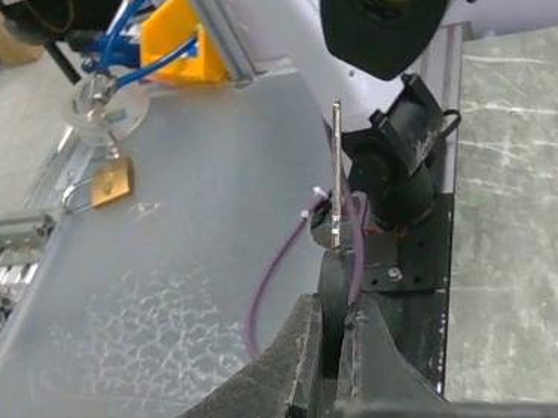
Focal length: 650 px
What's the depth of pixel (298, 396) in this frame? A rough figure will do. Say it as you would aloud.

nine centimetres

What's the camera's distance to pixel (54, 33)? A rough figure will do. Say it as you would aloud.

one hundred forty-seven centimetres

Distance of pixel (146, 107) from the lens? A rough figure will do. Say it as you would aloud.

ninety-four centimetres

